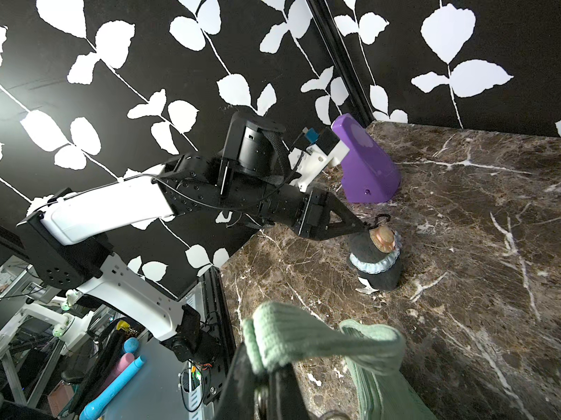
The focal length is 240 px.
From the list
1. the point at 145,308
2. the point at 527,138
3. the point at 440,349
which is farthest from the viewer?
the point at 527,138

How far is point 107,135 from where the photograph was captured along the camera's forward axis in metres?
0.594

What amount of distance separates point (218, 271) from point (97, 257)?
19.10 inches

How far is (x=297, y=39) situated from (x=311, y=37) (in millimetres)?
42

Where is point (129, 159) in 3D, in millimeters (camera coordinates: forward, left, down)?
(631, 429, -134)

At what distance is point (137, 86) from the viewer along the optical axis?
585mm

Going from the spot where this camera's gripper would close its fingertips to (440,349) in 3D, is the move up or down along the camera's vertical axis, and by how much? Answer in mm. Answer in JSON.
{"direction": "down", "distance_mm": 127}

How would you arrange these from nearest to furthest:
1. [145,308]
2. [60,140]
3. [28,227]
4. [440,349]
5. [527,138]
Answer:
[28,227]
[440,349]
[145,308]
[527,138]
[60,140]

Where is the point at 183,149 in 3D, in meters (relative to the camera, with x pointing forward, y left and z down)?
(0.675, 0.291, -0.164)

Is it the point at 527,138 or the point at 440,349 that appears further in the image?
the point at 527,138

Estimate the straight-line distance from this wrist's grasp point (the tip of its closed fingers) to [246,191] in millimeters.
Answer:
221

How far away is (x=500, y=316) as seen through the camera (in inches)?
13.16

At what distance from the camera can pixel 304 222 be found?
32.1 centimetres

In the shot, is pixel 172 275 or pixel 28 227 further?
pixel 172 275

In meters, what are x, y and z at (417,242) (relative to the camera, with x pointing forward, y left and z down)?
(0.463, -0.251, 0.057)

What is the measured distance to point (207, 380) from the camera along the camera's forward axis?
0.512 m

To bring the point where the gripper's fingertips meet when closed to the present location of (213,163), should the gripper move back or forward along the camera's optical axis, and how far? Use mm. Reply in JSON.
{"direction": "forward", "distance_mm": 219}

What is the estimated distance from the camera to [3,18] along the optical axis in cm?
45.5

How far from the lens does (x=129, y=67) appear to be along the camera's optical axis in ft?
1.858

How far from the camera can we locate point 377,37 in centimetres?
61.1

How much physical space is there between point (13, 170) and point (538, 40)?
3.552 ft

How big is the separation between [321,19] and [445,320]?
0.734 metres

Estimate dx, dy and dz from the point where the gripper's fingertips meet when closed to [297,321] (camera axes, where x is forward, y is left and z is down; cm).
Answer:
(0.9, -1.6, -0.8)

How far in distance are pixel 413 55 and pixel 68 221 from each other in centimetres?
72.1

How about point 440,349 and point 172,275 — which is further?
point 172,275

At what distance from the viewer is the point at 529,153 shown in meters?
0.454

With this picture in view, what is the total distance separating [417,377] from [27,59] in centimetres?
94.4
